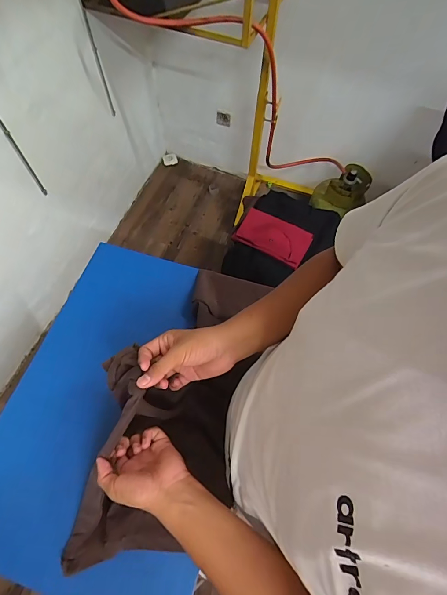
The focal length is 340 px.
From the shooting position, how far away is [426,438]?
211mm

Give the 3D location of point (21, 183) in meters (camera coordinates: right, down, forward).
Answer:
(-0.706, -0.400, 1.192)

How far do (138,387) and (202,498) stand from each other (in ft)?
0.527

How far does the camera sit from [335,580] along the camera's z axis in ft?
0.774

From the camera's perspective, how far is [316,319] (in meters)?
0.352

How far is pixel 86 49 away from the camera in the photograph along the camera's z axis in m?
1.250

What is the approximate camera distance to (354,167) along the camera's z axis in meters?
1.512

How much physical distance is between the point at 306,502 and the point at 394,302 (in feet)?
0.575

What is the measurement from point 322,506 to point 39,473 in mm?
667

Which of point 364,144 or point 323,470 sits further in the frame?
point 364,144

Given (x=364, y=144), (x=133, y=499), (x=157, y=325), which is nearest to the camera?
(x=133, y=499)

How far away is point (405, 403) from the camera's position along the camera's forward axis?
229 millimetres

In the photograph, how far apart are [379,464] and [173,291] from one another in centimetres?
70.3

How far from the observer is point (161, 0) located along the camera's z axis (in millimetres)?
1142

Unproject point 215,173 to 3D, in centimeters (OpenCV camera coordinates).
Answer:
(-4.6, -74.9, 205.2)

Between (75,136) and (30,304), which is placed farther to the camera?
(30,304)

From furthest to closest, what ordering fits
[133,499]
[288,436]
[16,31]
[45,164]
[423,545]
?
[45,164] > [16,31] > [133,499] > [288,436] > [423,545]

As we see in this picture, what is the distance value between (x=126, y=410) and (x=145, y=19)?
1.139 metres

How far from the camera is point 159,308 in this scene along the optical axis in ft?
2.880

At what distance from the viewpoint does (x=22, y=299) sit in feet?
4.673

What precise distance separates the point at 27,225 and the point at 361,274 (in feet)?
4.397

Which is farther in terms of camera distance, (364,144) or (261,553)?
(364,144)

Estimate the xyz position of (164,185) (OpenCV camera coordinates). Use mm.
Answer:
(-340, -645, 1955)
